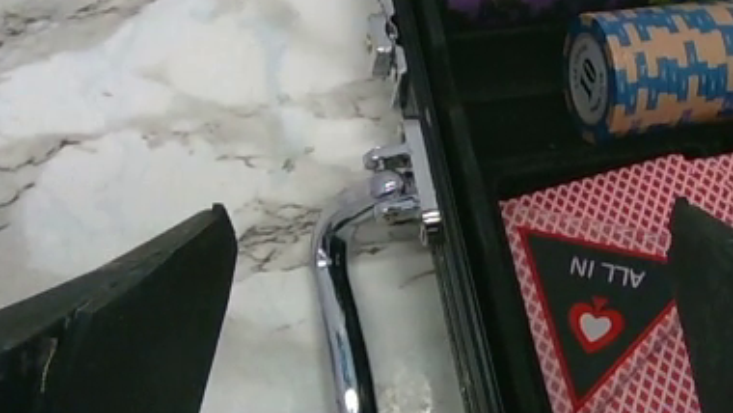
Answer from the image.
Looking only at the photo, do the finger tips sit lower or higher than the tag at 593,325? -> Higher
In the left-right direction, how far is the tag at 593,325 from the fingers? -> Right by 0.036 meters
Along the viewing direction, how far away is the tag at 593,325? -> Around 0.202 meters
